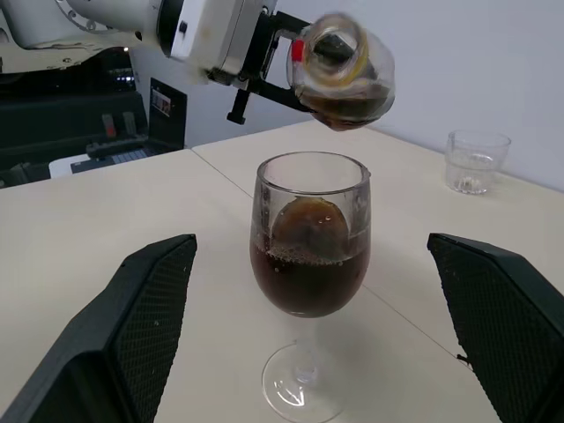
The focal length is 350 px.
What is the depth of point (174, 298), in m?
0.084
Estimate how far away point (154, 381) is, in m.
0.071
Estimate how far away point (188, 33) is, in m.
0.166
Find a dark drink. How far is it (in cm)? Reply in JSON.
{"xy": [308, 278], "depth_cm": 18.6}
